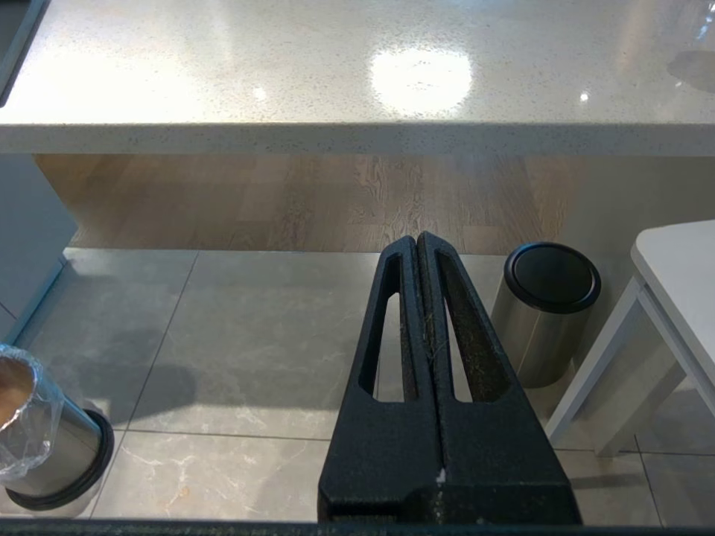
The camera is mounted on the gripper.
<question>By what amount is the spot at pixel 452,233 deeper than the spot at pixel 91,129? Use a full sentence.</question>
<answer>The front-to-back separation from the spot at pixel 91,129 back to the spot at pixel 452,233 is 1.01 metres.</answer>
<question>what is distance between the spot at pixel 450,182 and the spot at pixel 452,233
Use a full sentence.</question>
<answer>A straight line from the spot at pixel 450,182 to the spot at pixel 452,233 would be 0.25 metres long.</answer>
<question>Is the spot at pixel 450,182 more than 0.7 metres from where the picture was taken?</question>
<answer>yep</answer>
<question>Not the pixel distance, the real one: how far is the spot at pixel 73,463 from the spot at pixel 91,129? Use a full sentence.</question>
<answer>The spot at pixel 73,463 and the spot at pixel 91,129 are 0.83 metres apart.</answer>
<question>From where the camera sits, does the spot at pixel 125,294 lie nearer than the spot at pixel 73,463?</question>
<answer>nope</answer>
